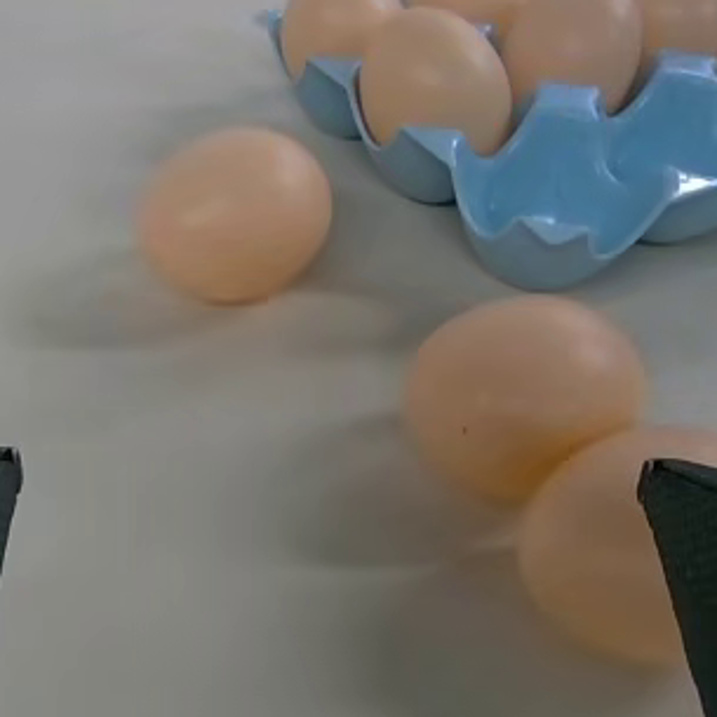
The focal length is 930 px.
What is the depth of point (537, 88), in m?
0.276
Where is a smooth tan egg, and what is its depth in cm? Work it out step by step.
Pixel: (520, 382)
Edges: (424, 453), (611, 323)
Size in pixels = sqrt((611 - 424)**2 + (453 - 323)**2) = 228 px
True size ~ 4.3 cm
Distance from the camera = focal length * true size / size in pixels = 930 * 4.3 / 228 = 17.5 cm
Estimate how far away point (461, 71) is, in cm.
25.3
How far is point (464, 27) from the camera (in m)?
0.259
